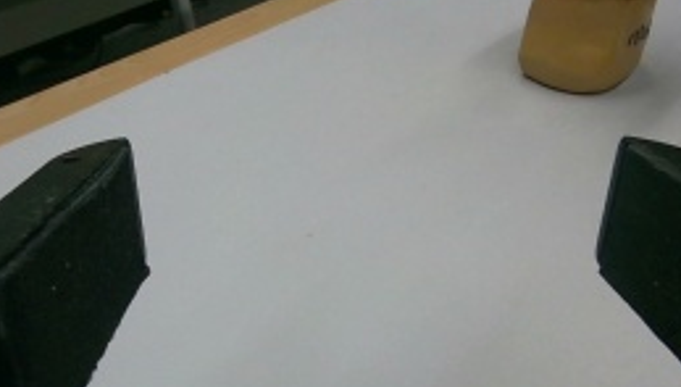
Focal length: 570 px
How much farther the point at [450, 19] is than the tan holder at [592, 17] from the camera: 13.8 cm.
Between the point at [669, 380] and the point at [243, 156], the one that lies farther from the camera is the point at [243, 156].
The point at [17, 177] is at a depth of 32.9 cm.
